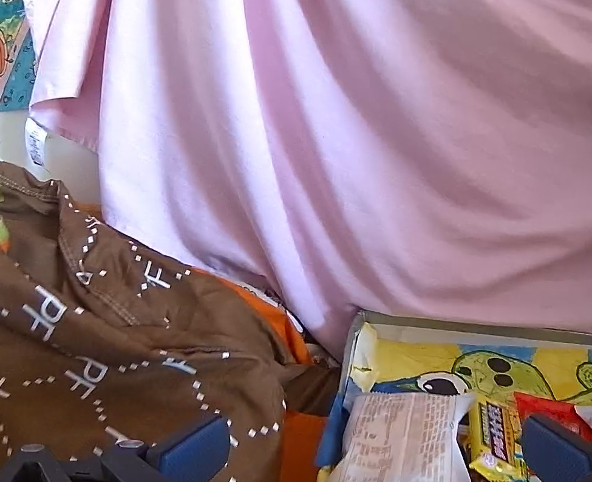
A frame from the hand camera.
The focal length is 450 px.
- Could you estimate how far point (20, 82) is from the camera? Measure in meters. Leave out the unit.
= 0.549
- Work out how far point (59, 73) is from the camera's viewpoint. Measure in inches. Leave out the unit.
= 17.9
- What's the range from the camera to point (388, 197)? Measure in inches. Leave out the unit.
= 17.6
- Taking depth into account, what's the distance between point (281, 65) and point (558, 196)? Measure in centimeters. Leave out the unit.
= 32.4
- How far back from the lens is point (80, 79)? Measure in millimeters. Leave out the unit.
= 468
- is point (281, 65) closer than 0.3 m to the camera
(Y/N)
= N
